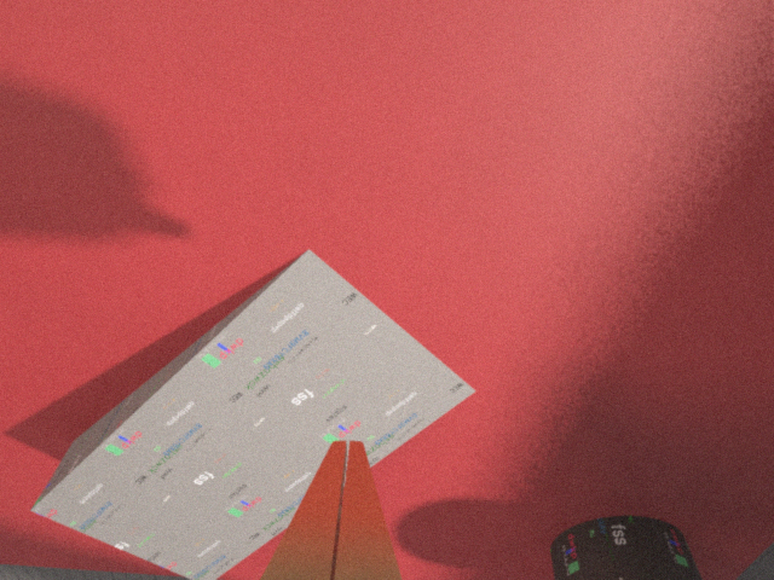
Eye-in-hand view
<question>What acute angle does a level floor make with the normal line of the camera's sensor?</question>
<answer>roughly 51°</answer>
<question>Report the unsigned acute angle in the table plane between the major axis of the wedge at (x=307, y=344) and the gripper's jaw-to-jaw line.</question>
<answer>roughly 44°</answer>
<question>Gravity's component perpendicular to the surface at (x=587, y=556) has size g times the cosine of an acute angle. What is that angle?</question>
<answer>roughly 89°</answer>
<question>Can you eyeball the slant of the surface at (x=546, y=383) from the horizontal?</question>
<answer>roughly 0°</answer>
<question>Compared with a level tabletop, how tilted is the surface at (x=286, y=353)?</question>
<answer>roughly 12°</answer>
